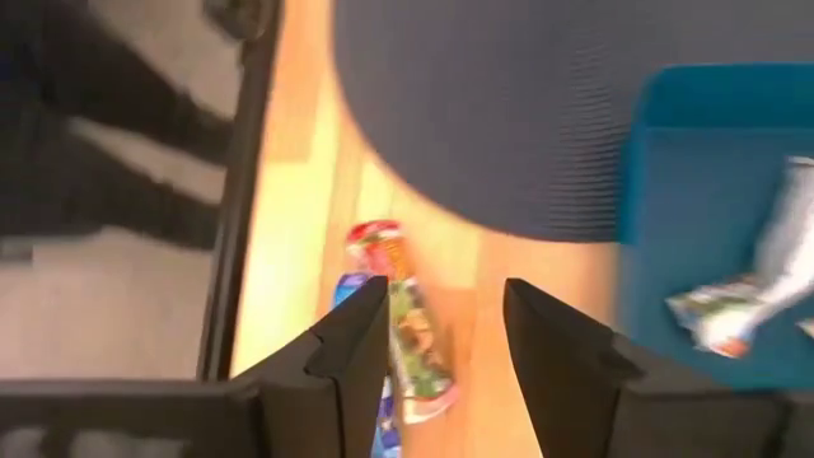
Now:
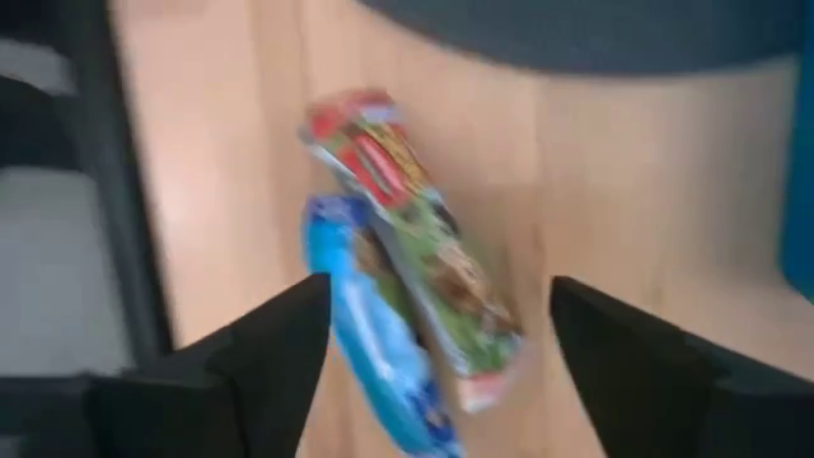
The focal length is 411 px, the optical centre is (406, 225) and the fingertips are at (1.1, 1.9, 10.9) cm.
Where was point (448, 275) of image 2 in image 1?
[409, 330]
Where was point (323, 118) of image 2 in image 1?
[359, 232]
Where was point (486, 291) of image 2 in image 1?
[430, 344]
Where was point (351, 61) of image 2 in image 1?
[382, 204]
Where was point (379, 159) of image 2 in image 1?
[385, 257]
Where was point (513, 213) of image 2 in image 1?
[458, 304]
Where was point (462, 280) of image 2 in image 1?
[416, 334]
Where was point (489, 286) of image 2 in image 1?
[433, 341]
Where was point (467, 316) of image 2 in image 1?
[417, 357]
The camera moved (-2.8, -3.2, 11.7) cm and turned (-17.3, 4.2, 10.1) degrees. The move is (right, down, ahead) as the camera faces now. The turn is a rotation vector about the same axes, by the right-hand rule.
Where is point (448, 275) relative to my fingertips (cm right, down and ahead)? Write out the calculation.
Same point in image 1: (409, 330)
Lens distortion: small
With the camera's turn undone = (409, 330) rotated by (17.3, -4.2, -10.1) degrees = (386, 205)
Disparity in y = 205 − 275 = -70 px
Pixels from centre = 205 − 225 = -20 px
Depth = (focal length × move down − pixels from centre × move ahead) ÷ disparity = (411 × (-3.2) − (-20) × 11.7) ÷ (-70) = (-1315.2 − (-234)) ÷ (-70) = -1081.2 ÷ (-70) = 15.4 cm
Right of the camera = (x − centre x) × depth ÷ focal length = (448 − 406) × 15.4 ÷ 411 = 1.6 cm
Down from the camera = (y − centre y) × depth ÷ focal length = (275 − 225) × 15.4 ÷ 411 = 1.9 cm
Offset = (right, down, depth) − fingertips = (1.6, 1.9, 15.4) − (1.1, 1.9, 10.9) = (0.5, 0.0, 4.5) cm
Between the fingers? no
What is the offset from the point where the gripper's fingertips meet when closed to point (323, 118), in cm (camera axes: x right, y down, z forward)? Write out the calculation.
Same point in image 1: (359, 232)
Lens distortion: small
With the camera's turn undone = (359, 232) rotated by (17.3, -4.2, -10.1) degrees = (316, 116)
Disparity in x = 316 − 323 = -7 px, too small to triangulate
Depth by eye ≈ 15.6 cm
Right of the camera = (x − centre x) × depth ÷ focal length = (323 − 406) × 15.6 ÷ 411 = -3.2 cm
Down from the camera = (y − centre y) × depth ÷ focal length = (118 − 225) × 15.6 ÷ 411 = -4.1 cm
Offset = (right, down, depth) − fingertips = (-3.2, -4.1, 15.6) − (1.1, 1.9, 10.9) = (-4.3, -6.0, 4.7) cm
Between the fingers? no
